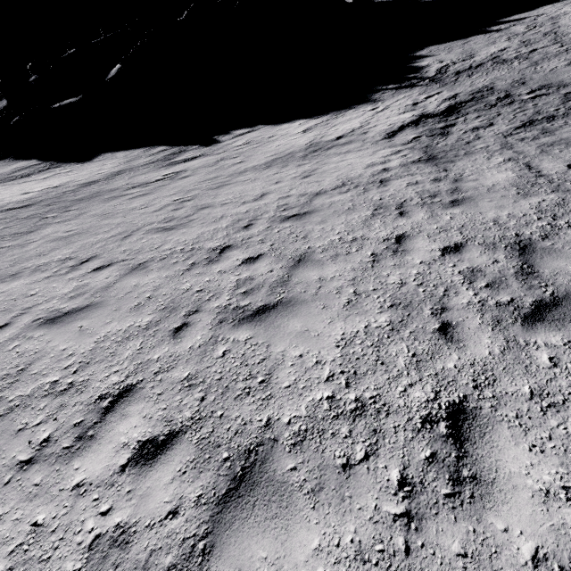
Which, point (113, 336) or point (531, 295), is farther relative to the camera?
point (113, 336)

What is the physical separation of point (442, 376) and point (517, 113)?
15.3 metres

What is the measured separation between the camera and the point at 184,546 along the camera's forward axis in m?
2.45

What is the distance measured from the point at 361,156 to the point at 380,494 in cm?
1275

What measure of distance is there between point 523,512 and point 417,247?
14.6ft

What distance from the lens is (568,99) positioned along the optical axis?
12594 millimetres

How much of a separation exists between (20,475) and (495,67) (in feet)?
95.2

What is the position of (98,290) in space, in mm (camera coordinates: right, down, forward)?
(-4230, 111, 6461)

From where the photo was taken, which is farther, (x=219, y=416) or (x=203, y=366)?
(x=203, y=366)

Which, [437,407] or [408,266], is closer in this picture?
[437,407]

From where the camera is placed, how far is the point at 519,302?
4.16m

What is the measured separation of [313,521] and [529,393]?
2592 mm

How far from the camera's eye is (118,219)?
1091 centimetres

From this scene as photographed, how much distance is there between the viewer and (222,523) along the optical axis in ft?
8.34

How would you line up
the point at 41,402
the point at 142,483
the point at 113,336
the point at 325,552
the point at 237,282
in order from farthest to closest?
the point at 237,282
the point at 113,336
the point at 41,402
the point at 142,483
the point at 325,552

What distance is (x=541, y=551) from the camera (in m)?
2.10

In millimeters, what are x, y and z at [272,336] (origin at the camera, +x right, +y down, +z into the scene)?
(-199, 788, 4383)

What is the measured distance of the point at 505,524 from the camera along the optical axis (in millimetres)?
2248

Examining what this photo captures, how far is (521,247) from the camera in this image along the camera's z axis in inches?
207

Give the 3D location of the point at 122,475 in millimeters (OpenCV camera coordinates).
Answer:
(-1722, 2015, 3020)

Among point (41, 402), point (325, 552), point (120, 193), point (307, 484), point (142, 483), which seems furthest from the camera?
point (120, 193)

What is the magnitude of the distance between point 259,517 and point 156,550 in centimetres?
91

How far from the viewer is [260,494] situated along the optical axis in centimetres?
268
